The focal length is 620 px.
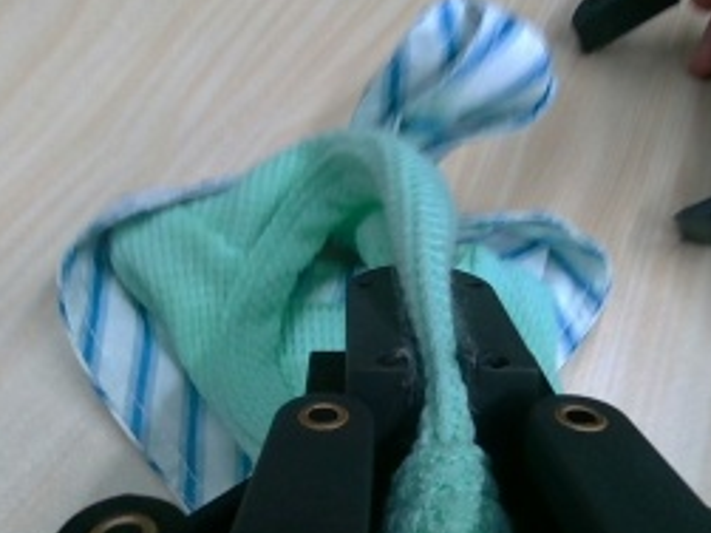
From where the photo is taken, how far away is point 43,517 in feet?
0.452

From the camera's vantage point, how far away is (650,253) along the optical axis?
208mm

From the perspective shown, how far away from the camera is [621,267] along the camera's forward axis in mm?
203

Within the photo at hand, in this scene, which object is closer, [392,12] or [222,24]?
[222,24]

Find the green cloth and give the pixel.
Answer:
(256,282)

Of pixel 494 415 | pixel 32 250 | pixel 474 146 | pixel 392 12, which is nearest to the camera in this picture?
pixel 494 415

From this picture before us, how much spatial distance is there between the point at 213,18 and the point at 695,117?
0.193 meters

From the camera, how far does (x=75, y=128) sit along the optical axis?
192mm

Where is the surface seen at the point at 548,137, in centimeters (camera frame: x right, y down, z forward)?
(7.1, -4.7, 22.7)

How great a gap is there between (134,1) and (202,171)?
0.080 meters

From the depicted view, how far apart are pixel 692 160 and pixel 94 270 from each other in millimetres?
216

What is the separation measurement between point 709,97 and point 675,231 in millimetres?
79

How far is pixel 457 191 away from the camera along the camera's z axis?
206 mm

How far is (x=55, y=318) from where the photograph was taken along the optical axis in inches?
6.33

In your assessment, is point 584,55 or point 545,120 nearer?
point 545,120

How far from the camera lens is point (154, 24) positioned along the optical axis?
0.220 meters

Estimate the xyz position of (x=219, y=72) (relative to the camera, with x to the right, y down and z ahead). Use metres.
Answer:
(-0.047, -0.067, 0.214)

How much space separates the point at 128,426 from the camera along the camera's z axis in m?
0.149
